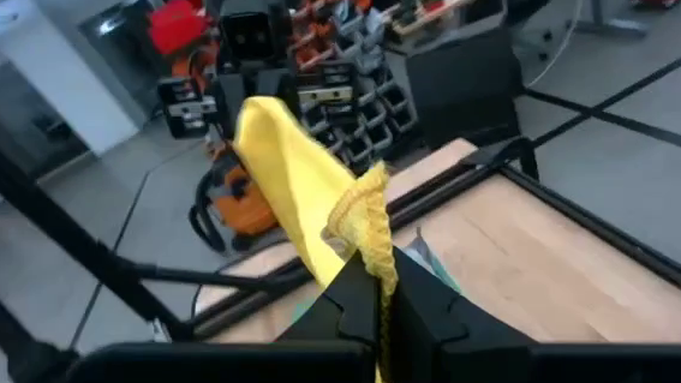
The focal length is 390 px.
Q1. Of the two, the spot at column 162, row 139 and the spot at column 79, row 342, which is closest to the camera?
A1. spot at column 79, row 342

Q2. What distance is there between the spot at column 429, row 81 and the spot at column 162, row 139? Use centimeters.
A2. 439

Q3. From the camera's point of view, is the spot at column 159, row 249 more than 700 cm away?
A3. No.

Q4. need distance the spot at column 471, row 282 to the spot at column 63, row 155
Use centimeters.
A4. 622

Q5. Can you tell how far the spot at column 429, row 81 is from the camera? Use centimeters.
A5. 217

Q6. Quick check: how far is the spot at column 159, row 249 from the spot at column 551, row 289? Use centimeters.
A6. 304

